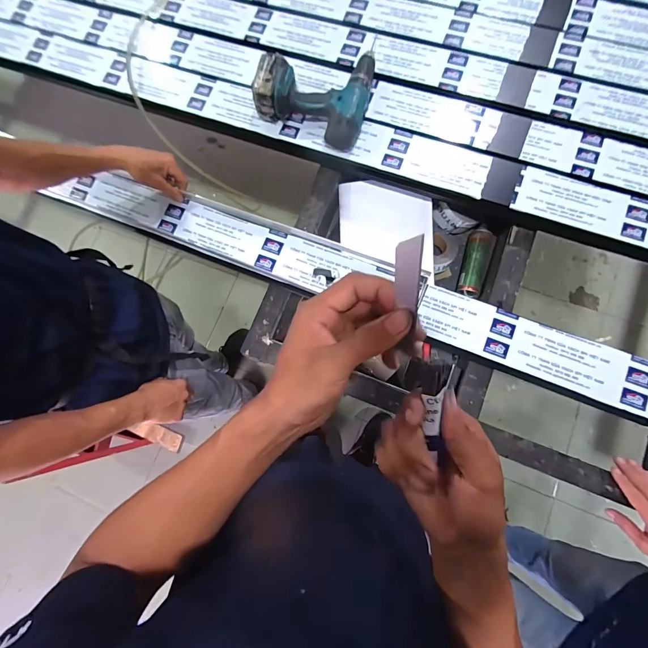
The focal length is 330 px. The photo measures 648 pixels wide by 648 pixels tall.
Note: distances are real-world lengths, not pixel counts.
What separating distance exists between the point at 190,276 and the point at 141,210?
2.179 ft

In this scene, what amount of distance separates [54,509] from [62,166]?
5.466ft

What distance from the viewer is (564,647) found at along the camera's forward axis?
58.6 cm

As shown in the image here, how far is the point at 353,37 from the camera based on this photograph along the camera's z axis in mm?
761

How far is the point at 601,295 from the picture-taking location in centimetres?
137.9

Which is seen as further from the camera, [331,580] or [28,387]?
[28,387]

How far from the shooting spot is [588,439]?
1303mm

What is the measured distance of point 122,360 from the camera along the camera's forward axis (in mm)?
622

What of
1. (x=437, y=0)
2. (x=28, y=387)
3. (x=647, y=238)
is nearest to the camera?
(x=28, y=387)

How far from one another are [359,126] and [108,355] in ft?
2.200

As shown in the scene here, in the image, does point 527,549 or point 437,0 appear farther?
point 527,549

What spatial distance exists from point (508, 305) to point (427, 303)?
18.5 cm

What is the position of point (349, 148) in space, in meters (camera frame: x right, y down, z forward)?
(0.054, -0.375, 0.711)

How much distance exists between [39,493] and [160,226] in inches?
60.96

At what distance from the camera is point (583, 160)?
667mm

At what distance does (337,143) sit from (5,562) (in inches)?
90.51

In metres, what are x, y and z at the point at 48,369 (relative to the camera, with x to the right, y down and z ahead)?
(-0.424, 0.069, 0.512)

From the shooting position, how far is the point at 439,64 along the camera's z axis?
73.3cm

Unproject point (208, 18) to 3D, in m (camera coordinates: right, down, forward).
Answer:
(-0.283, -0.748, 0.813)

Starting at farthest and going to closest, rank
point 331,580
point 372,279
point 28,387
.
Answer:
point 28,387
point 331,580
point 372,279

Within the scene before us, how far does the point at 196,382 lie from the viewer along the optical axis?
2.594 ft

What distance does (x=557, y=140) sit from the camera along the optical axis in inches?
26.90

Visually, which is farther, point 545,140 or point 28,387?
point 545,140
